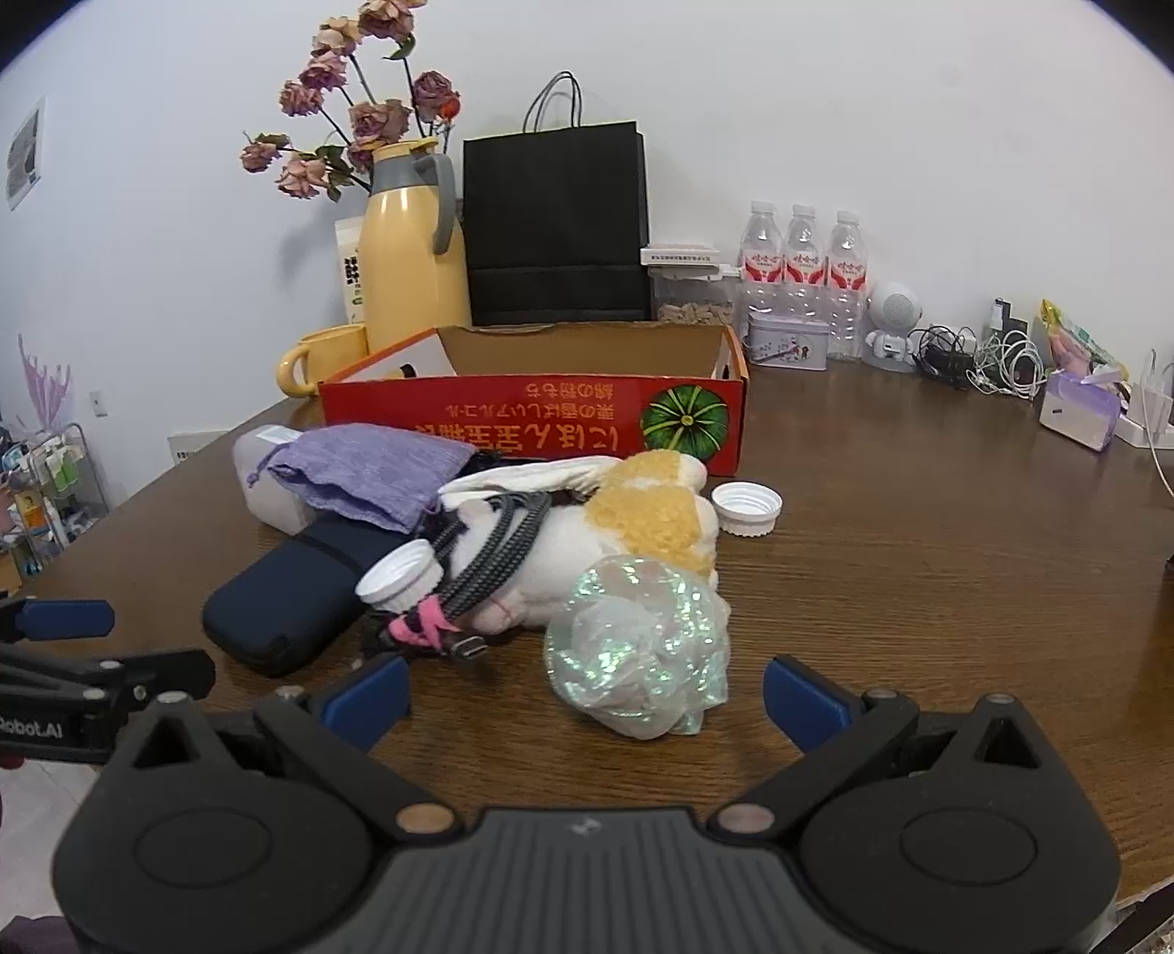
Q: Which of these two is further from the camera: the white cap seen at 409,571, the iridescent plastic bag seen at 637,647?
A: white cap
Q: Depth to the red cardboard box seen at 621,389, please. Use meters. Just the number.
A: 0.352
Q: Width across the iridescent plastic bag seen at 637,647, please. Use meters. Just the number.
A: 0.064
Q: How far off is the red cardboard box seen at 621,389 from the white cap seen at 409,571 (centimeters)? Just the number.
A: 19.2
